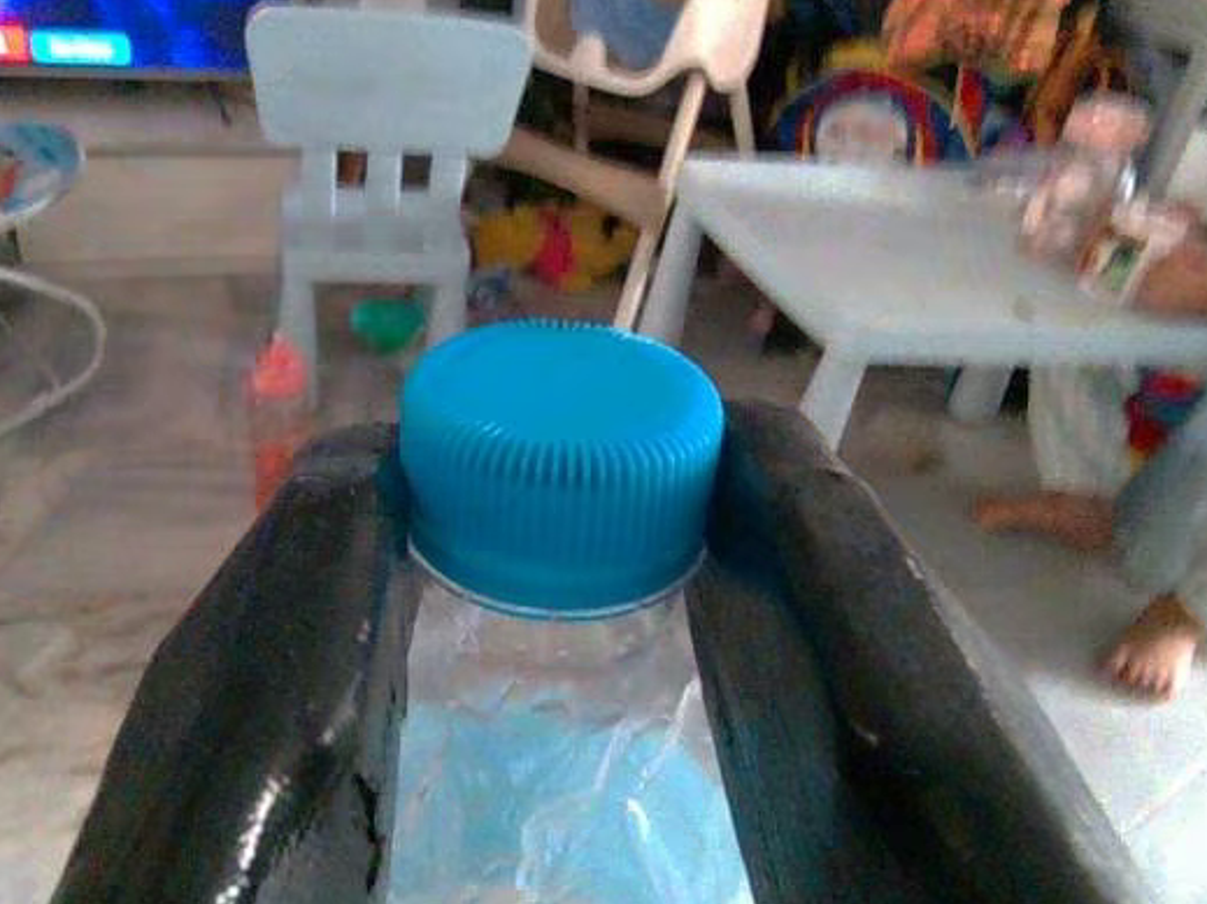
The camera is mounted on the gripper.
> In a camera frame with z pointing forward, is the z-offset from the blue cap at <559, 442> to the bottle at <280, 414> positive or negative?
positive
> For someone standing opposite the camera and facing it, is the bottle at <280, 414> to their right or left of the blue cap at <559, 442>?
right
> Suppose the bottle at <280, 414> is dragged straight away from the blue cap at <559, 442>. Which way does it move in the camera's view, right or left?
left
